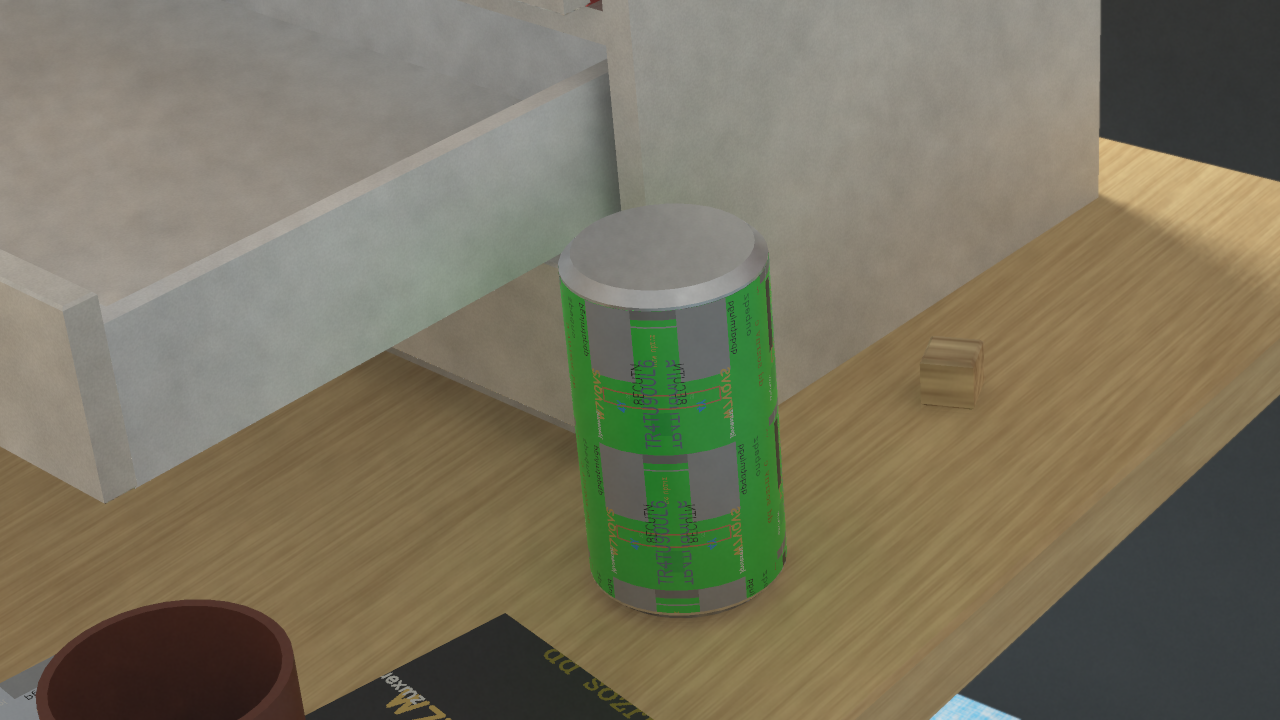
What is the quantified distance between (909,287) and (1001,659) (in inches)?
33.46

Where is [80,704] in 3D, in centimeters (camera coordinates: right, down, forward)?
(-15.1, 9.3, 70.0)

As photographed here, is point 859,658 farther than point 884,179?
No

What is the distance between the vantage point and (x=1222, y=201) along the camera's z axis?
1.068m

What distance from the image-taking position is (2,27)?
1.082 meters

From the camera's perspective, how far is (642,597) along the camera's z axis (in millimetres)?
841

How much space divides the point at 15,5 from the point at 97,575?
316mm

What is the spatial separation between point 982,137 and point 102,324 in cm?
39.8

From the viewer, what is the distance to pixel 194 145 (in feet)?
3.165

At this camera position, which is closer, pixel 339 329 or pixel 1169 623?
pixel 339 329

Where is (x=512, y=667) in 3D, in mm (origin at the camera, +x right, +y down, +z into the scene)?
(-39, 93, 784)

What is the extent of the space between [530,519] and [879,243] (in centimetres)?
17.6

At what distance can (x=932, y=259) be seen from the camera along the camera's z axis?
1.003 metres

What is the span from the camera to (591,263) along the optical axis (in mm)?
803

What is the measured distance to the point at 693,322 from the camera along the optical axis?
787 millimetres

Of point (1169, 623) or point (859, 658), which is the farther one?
point (1169, 623)

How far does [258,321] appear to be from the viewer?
2.563 ft

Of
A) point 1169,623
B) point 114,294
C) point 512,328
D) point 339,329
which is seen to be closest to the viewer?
point 339,329

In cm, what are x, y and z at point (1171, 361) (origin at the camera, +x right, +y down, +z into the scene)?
(19.7, 0.1, 96.1)

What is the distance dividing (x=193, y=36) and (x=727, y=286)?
14.06 inches

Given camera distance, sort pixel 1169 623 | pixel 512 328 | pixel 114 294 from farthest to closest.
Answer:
pixel 1169 623 > pixel 512 328 > pixel 114 294

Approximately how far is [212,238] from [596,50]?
0.154 m

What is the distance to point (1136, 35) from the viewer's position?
4.921 feet
